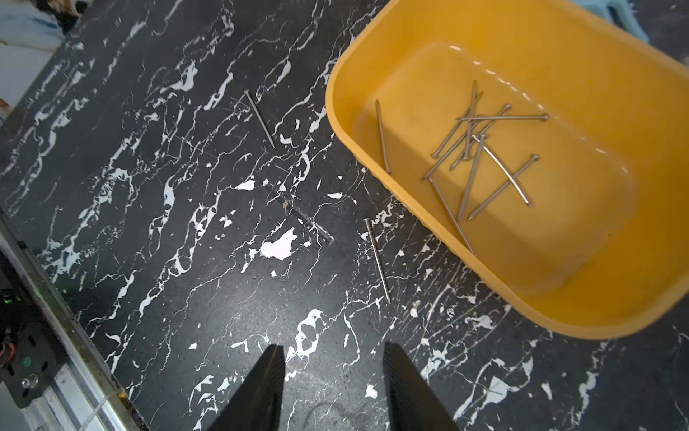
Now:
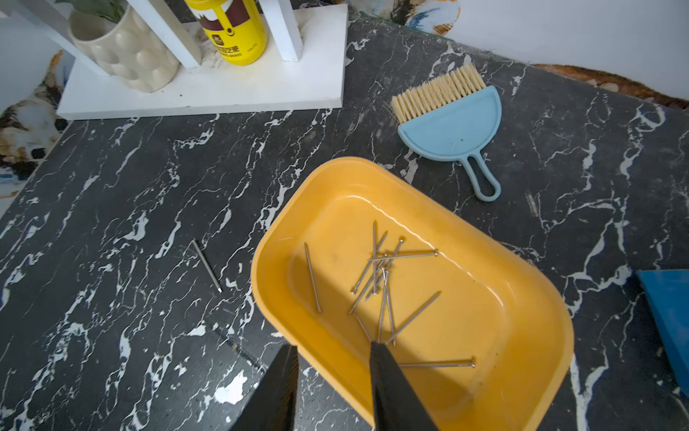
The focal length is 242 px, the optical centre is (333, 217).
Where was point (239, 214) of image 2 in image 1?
[299, 67]
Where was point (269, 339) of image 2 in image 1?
[325, 200]
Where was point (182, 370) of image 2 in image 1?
[227, 222]
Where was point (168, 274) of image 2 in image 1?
[217, 126]
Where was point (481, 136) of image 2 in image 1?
out of view
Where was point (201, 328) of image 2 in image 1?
[250, 182]
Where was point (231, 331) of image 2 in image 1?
[283, 188]
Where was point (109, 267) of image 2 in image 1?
[154, 117]
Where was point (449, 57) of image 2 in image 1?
out of view
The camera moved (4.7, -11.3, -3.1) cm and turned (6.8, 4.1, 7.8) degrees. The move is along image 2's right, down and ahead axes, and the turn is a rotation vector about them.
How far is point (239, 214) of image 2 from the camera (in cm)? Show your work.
In image 1: (299, 67)
Lens distortion: small, but non-square pixels can throw off triangulation
Depth ≈ 31.7 cm
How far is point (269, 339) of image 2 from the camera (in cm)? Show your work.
In image 1: (325, 200)
Lens distortion: small, but non-square pixels can throw off triangulation
Depth ≈ 27.3 cm
